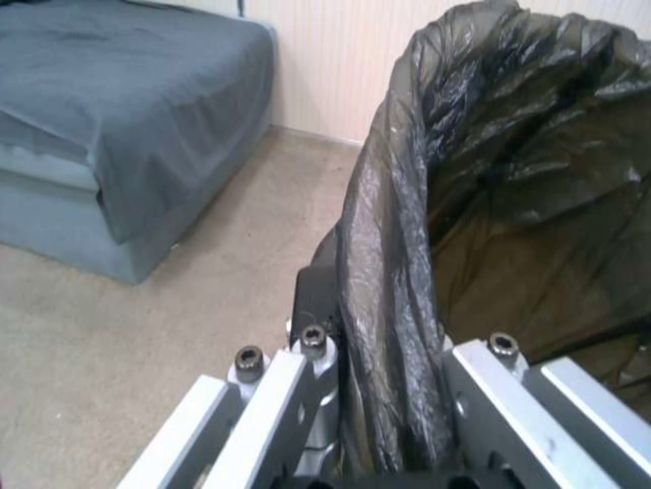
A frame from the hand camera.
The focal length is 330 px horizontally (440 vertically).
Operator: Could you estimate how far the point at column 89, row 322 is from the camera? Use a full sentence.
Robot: The camera sees the point at column 89, row 322 at a depth of 62.2 centimeters.
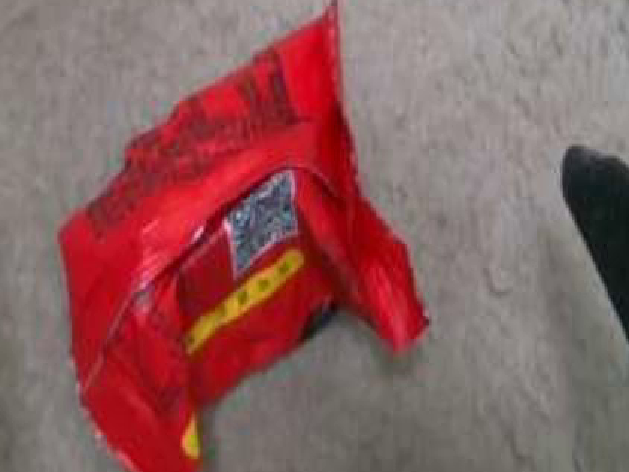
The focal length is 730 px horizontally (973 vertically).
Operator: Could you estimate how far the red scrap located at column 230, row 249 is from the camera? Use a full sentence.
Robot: The camera sees the red scrap located at column 230, row 249 at a depth of 11.7 centimeters.
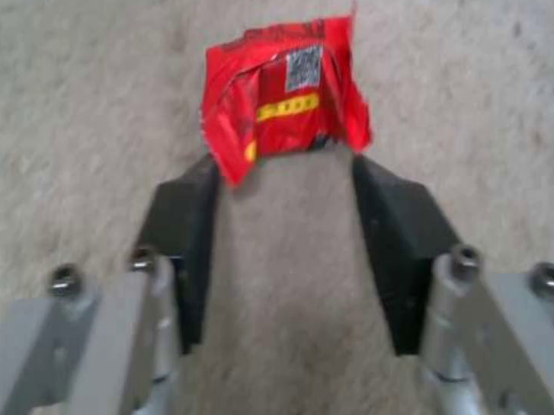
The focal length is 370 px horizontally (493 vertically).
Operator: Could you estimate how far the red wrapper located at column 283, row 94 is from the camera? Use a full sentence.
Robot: The camera sees the red wrapper located at column 283, row 94 at a depth of 12.4 centimeters.
